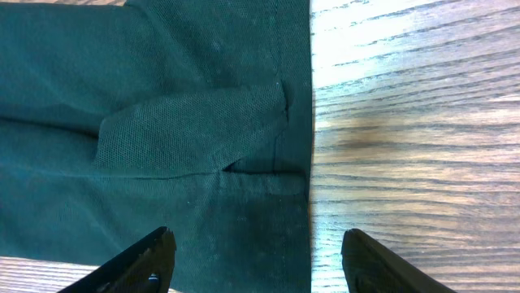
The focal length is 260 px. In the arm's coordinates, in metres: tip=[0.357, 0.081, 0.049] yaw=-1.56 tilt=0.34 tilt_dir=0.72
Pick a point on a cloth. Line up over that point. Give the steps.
Cloth: pixel (156, 100)
Where the gripper would land: (280, 191)
Error right in the image ≈ -0.072 m
Error up in the image ≈ 0.051 m
Image right, in the arm's axes = (cos(yaw), sin(yaw)) = (cos(-1.56), sin(-1.56)) = (0.011, -1.000)
Image up, in the arm's axes = (-sin(yaw), cos(yaw)) = (1.000, 0.011)
Move = error right * image right + error up * image up = -0.072 * (0.011, -1.000) + 0.051 * (1.000, 0.011) = (0.050, 0.073) m
New position = tip + move = (0.357, 0.081) + (0.050, 0.073) = (0.407, 0.154) m
Distance to move = sqrt(0.050^2 + 0.073^2) = 0.088 m
Lined up before moving (within 0.02 m)? 0.088 >= 0.02, so no
